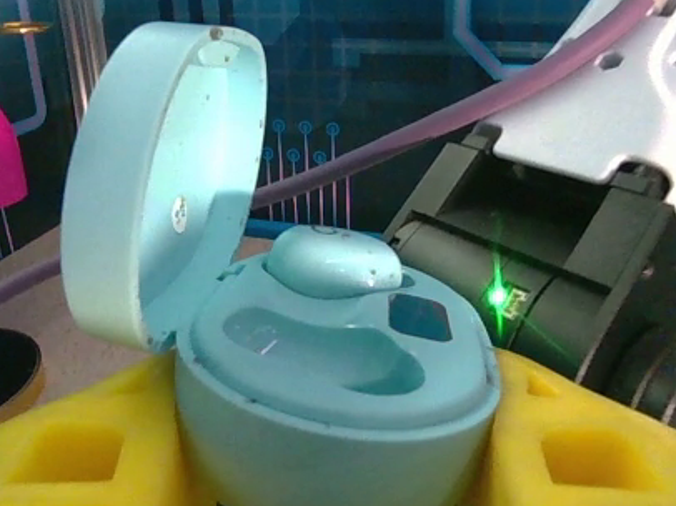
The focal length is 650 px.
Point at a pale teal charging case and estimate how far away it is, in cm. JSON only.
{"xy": [302, 406], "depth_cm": 6.3}
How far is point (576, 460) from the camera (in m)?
0.069
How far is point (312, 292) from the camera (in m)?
0.088
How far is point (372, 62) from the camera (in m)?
0.771
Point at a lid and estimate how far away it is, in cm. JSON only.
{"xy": [180, 137], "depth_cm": 9.2}
